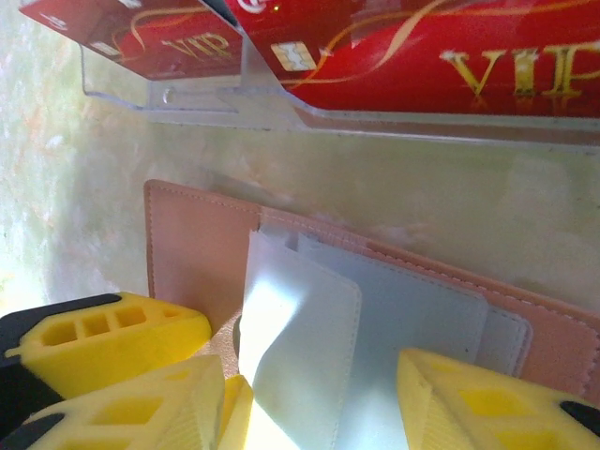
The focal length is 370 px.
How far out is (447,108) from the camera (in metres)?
0.084

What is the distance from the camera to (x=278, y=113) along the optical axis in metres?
0.130

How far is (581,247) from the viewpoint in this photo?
80 millimetres

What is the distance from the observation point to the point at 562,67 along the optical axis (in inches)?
2.52

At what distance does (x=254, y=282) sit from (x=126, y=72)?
0.470 ft

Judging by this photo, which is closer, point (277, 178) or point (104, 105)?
point (277, 178)

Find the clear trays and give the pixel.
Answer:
[188, 104]

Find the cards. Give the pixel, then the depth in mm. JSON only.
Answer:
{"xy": [450, 66], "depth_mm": 74}

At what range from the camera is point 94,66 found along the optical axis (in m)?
0.214

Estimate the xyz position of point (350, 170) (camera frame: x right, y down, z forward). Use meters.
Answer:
(0.015, -0.017, 0.114)

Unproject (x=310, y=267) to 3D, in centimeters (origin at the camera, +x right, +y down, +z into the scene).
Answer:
(0.3, 1.3, 11.3)

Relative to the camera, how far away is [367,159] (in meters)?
0.110

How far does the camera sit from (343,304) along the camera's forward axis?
0.351ft

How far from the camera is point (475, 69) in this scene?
0.237ft

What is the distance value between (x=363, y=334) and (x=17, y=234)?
0.339 m

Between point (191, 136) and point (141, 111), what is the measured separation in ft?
0.149

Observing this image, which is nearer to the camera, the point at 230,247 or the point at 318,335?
the point at 318,335

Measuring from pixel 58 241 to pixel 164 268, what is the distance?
0.472 feet

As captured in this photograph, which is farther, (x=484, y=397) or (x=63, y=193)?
(x=63, y=193)
